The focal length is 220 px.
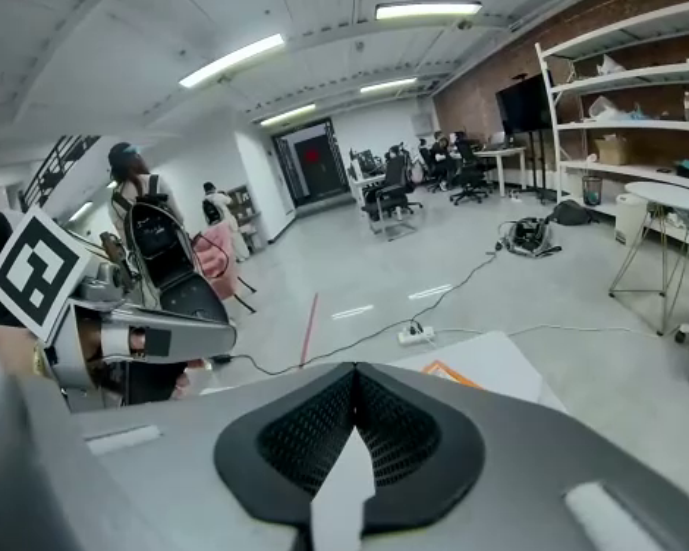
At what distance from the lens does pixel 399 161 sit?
243.2 centimetres

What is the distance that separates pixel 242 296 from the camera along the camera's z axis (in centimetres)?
242.6

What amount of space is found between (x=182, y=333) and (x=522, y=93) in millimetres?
3983

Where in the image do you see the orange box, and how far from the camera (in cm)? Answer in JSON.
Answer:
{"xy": [446, 371], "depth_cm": 44.9}

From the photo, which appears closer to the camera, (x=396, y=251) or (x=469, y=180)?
(x=396, y=251)

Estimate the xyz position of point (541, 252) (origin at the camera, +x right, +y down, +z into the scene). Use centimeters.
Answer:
(158.4, -15.0, 140.2)

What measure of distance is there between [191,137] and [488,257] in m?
5.215

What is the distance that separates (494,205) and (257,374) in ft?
11.190

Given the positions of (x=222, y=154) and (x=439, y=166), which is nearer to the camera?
(x=222, y=154)

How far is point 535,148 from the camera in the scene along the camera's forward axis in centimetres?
230.1

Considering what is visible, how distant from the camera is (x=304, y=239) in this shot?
3885 millimetres

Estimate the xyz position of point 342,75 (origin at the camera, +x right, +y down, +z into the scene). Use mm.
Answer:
(-94, -3887, 3336)

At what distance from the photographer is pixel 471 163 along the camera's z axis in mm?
3258

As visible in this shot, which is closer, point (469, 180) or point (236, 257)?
point (469, 180)

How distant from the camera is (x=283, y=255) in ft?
11.001

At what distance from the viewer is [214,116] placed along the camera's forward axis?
3.270 metres

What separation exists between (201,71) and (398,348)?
9.897 feet

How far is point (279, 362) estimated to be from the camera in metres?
1.350
